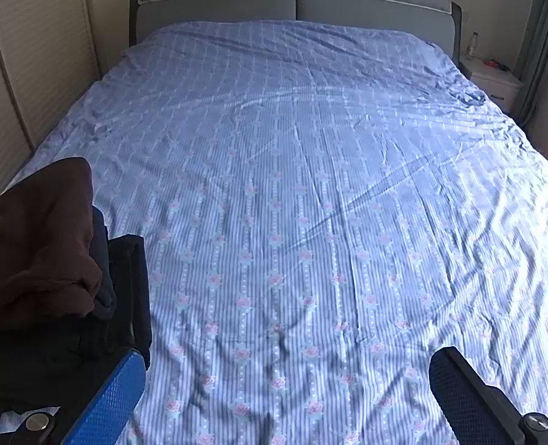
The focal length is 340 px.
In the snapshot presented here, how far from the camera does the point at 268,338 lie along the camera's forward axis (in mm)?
491

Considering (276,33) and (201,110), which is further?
(276,33)

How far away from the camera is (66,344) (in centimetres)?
38.2

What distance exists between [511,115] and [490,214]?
1765 mm

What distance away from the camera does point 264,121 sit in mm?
902

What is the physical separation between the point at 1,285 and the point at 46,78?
1916mm

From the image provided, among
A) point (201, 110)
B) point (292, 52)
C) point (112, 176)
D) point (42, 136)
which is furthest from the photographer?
point (42, 136)

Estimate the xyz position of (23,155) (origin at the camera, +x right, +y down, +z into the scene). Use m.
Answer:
(-1.394, -0.405, 1.517)

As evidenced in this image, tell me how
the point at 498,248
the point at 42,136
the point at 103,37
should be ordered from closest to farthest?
the point at 498,248
the point at 42,136
the point at 103,37

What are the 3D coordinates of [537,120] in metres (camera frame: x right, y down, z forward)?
(1.722, -0.727, 1.706)

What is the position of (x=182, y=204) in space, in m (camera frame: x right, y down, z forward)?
(-0.185, -0.039, 0.679)

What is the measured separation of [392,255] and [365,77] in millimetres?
865

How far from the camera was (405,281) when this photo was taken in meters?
0.561

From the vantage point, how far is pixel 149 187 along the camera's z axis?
2.356 feet

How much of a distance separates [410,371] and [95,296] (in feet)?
1.476

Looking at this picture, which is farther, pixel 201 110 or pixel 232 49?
pixel 232 49

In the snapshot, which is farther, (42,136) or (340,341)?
(42,136)

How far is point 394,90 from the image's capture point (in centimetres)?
112.2

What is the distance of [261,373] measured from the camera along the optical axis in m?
0.456

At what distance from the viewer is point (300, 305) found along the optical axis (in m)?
0.528

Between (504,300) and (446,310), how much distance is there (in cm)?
13.9

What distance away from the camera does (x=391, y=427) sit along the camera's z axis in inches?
15.60

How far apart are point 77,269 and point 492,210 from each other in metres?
0.810
